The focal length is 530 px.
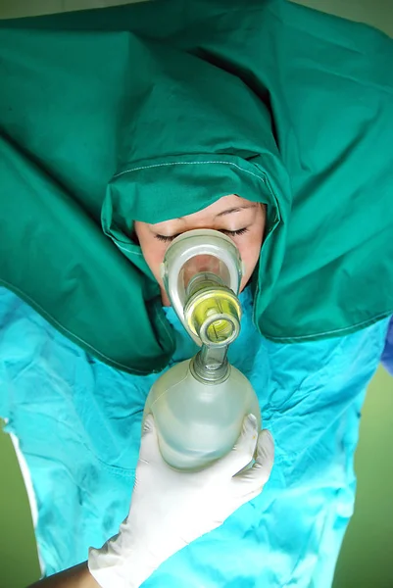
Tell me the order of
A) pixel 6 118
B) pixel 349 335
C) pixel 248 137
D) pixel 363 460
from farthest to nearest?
pixel 363 460
pixel 349 335
pixel 6 118
pixel 248 137

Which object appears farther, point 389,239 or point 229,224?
point 389,239

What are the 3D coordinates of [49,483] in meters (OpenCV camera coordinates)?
(-0.32, 0.41, 1.15)

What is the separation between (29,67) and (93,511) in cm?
88

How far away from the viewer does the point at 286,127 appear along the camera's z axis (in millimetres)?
935

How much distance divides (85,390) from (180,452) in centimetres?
33

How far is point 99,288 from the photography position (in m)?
1.05

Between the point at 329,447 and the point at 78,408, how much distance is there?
22.0 inches

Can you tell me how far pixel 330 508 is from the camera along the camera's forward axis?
1.17m

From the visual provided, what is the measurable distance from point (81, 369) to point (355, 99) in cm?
74

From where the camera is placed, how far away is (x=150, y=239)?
2.89 feet

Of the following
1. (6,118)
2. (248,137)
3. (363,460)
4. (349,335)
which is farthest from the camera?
(363,460)

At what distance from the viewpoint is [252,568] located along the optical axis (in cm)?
112

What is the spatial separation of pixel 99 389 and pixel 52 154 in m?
0.47

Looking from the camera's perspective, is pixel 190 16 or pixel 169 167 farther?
pixel 190 16

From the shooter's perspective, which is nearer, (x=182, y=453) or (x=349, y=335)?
(x=182, y=453)

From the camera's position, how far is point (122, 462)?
1058 millimetres

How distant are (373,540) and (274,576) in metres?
0.59

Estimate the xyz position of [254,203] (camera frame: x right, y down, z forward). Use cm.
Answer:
(9, -15, 87)

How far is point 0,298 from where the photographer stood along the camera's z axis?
1099 mm

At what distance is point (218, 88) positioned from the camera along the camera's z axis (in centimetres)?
82

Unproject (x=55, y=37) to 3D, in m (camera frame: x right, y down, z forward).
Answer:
(-0.24, -0.43, 0.90)

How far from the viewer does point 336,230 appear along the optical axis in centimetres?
104
